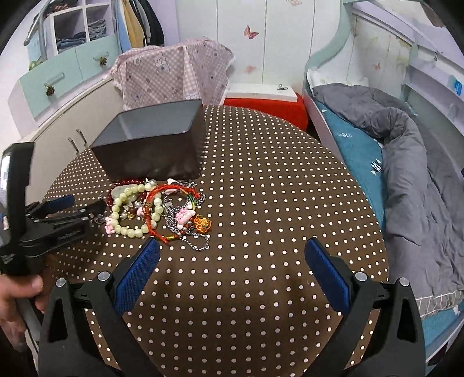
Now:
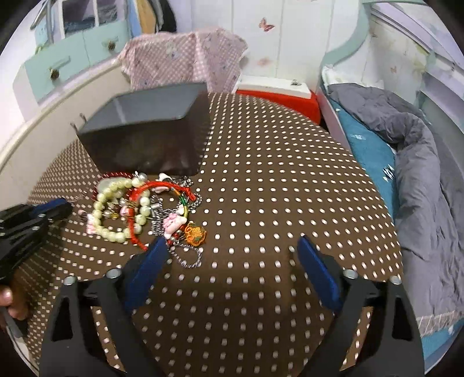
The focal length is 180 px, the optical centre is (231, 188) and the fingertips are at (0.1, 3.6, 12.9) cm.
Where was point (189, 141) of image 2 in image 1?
[192, 151]
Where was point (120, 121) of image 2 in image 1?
[126, 137]
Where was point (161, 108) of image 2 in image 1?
[164, 124]
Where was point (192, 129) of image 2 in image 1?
[194, 140]
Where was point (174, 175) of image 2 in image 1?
[180, 179]
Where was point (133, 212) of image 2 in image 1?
[149, 210]
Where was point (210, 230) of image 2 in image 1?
[214, 220]
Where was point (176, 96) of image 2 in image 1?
[176, 112]
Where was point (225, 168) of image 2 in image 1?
[222, 171]
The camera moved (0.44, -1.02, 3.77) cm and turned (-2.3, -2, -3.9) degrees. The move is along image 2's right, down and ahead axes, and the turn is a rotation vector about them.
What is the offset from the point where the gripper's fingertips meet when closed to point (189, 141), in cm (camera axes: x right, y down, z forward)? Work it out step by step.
Match in image 1: (192, 151)
Lens distortion: small
Corrected for the turn = (192, 151) rotated by (2.3, 2, 3.9) degrees = (201, 141)
Shift in x = 201 - 189 = 12 px
Pixels from centre = 201 - 231 = -30 px
Depth = (focal length · move right - pixels from centre · move ahead) / shift = (180 · 0.44 - (-30) · 3.77) / 12 = (79.2 - (-113.1)) / 12 = 192.3 / 12 = 16.0 cm
Right of the camera ≈ -3.9 cm
Down from the camera ≈ -4.4 cm
Offset = (right, down, depth) - fingertips = (-3.9, -4.4, 16.0) - (0.1, 3.6, 12.9) = (-4.0, -8.0, 3.1) cm
Would closing now pinch that exact spot? no
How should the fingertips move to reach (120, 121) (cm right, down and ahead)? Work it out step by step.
Match in image 1: (126, 137)
Lens distortion: too large to triangulate
Estimated depth ≈ 13.8 cm
Right of the camera ≈ -10.5 cm
Down from the camera ≈ -6.3 cm
Offset = (right, down, depth) - fingertips = (-10.5, -6.3, 13.8) - (0.1, 3.6, 12.9) = (-10.6, -9.9, 0.9) cm
Would closing now pinch that exact spot? no
